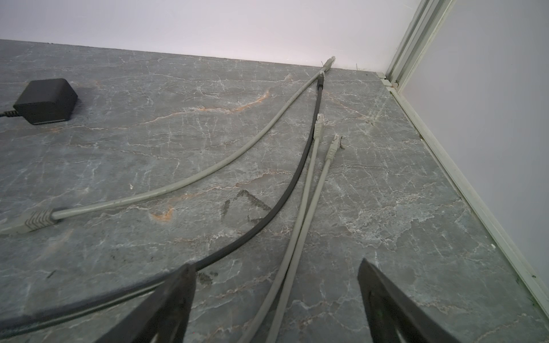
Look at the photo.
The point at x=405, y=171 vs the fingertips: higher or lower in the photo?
higher
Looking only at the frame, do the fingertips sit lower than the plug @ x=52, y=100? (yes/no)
yes
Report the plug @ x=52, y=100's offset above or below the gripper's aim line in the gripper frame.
5.1cm up
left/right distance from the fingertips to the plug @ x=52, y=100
24.7cm left
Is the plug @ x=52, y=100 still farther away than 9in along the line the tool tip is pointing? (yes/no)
no
